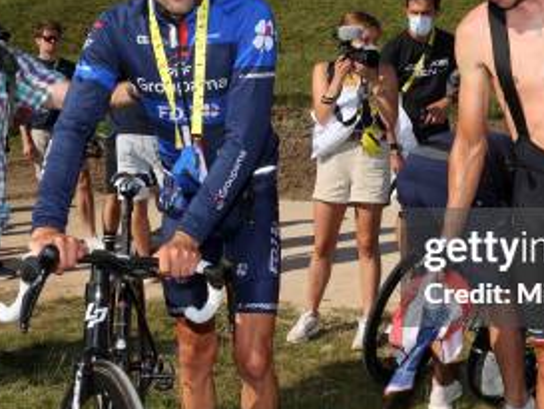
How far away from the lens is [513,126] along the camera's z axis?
339 cm

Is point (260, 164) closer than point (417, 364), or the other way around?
point (260, 164)

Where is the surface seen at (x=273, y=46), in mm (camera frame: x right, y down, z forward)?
(8, -660, 3185)

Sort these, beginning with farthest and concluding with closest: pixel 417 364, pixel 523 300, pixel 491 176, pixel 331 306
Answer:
1. pixel 331 306
2. pixel 417 364
3. pixel 491 176
4. pixel 523 300

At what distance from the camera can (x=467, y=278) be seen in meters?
4.13

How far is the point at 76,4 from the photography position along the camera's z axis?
4285 cm

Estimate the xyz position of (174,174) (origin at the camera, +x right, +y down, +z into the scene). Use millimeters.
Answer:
(-419, -132, 3336)

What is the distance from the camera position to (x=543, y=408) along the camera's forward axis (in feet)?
11.5

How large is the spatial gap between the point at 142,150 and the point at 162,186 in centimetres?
100

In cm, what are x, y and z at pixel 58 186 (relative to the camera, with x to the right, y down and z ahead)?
(-82, -7, 301)

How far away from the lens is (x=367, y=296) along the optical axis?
6062mm

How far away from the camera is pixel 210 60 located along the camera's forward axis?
128 inches

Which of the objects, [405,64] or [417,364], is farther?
[405,64]

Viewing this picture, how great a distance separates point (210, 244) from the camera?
3.43m

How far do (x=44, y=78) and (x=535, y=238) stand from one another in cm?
248

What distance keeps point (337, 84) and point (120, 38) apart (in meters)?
2.75

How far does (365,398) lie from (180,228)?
281 cm

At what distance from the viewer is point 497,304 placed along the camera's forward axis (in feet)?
13.7

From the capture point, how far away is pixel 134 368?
3.84 m

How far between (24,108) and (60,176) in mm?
1143

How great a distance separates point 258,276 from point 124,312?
633 millimetres

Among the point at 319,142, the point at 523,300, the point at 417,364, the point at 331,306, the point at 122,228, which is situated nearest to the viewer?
the point at 122,228

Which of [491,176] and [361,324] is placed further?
[361,324]
